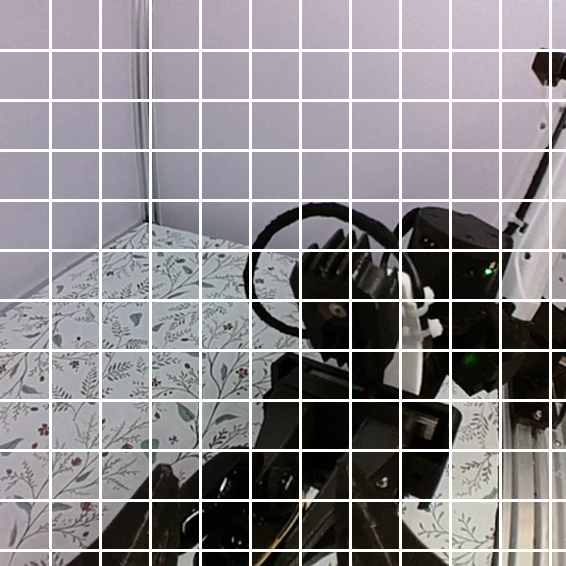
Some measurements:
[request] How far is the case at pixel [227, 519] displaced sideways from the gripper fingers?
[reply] Estimate: 0.011 meters to the left.
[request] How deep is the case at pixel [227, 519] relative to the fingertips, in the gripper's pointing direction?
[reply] About 0.019 meters along the axis.
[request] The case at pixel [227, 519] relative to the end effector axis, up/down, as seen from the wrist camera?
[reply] Offset is 0.053 meters down.
